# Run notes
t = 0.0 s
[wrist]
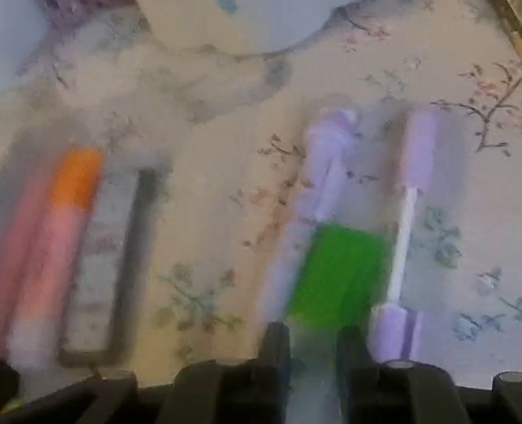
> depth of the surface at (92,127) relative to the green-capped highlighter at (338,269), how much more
about 11.4 cm
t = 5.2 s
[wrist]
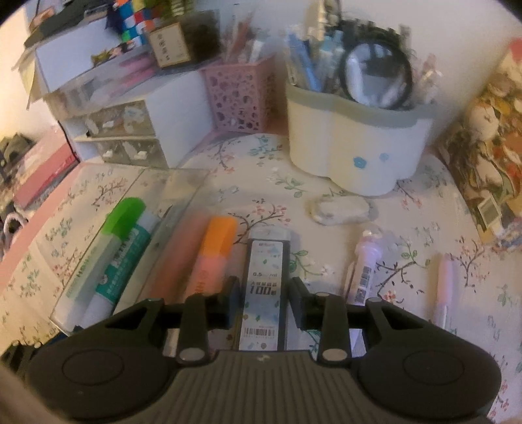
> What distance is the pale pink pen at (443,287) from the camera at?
about 14.1 cm
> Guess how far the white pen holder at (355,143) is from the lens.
about 17.4 cm
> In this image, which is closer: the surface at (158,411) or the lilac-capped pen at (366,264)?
the surface at (158,411)
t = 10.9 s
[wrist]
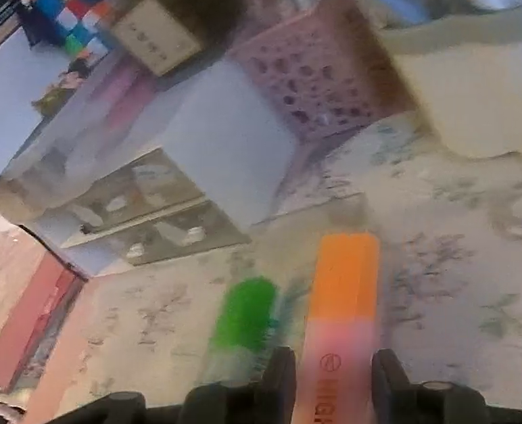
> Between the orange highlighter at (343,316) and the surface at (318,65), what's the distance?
about 22.2 cm
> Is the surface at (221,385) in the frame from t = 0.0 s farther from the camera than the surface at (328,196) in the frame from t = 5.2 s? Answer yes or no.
no
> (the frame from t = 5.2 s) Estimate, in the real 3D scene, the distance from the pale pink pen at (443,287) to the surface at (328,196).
about 13.0 cm
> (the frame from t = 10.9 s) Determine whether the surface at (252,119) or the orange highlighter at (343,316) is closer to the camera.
the orange highlighter at (343,316)
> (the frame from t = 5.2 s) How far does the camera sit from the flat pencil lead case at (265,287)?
about 15.7 cm
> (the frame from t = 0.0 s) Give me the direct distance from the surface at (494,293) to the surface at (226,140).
about 14.1 cm
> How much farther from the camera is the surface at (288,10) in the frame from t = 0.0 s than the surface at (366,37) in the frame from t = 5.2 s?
12.0 cm
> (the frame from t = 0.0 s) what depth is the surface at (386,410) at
about 8.9 cm
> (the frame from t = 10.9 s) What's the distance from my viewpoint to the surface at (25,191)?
about 36.3 cm
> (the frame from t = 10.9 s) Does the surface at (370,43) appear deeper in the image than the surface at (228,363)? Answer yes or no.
yes
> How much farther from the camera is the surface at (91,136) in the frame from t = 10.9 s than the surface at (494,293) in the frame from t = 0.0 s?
17.7 cm
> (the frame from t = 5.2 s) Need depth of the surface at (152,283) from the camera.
about 14.4 cm
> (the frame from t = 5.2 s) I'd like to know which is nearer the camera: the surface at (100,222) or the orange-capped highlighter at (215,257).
the orange-capped highlighter at (215,257)
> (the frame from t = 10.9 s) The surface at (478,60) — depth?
about 20.1 cm
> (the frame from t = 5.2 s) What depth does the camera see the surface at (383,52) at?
about 13.4 cm
